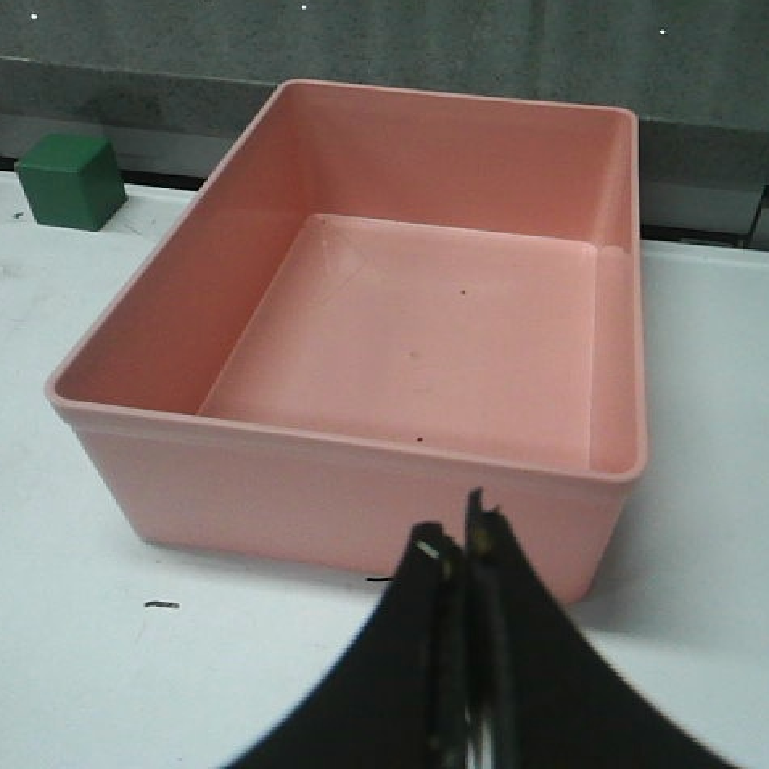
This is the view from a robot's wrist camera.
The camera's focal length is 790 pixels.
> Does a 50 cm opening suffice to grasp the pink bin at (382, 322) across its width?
Yes
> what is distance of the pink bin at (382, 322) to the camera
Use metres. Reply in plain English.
From the viewpoint of this photo, the pink bin at (382, 322) is 0.507 m away.
